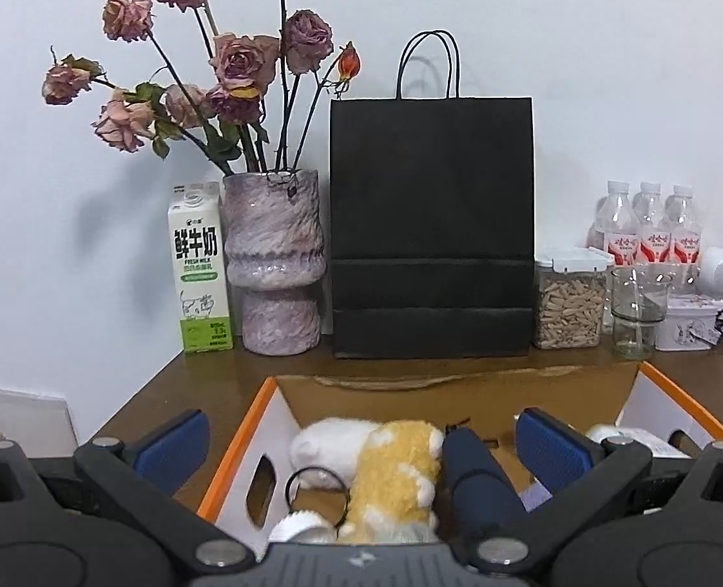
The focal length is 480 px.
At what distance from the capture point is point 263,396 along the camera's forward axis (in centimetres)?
35.8

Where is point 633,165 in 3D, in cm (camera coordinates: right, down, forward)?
(42.0, -19.9, 64.2)

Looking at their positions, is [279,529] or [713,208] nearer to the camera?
[279,529]

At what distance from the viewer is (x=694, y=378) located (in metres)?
0.481

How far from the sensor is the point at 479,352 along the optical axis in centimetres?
60.7

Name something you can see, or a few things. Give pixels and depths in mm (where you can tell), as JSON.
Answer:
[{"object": "dark blue pouch", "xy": [473, 480], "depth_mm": 255}, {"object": "seed jar", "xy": [569, 300], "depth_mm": 590}, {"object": "milk carton", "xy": [200, 268], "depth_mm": 631}, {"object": "glass", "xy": [635, 313]}, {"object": "black paper bag", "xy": [432, 230], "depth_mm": 585}]

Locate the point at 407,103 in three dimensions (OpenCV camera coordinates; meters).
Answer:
(0.056, -0.234, 0.560)

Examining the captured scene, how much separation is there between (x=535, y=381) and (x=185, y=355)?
478 millimetres

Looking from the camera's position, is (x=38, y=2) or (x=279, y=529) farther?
(x=38, y=2)

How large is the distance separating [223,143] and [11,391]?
0.763 m

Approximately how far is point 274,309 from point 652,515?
0.586 metres

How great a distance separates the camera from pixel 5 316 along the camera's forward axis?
794mm

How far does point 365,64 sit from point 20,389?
935 mm

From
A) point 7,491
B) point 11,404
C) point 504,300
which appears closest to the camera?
point 7,491

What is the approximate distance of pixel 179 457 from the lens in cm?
12.3

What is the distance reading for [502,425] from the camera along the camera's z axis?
39.5 centimetres

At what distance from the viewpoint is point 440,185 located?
57.3cm

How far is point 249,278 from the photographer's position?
23.73 inches
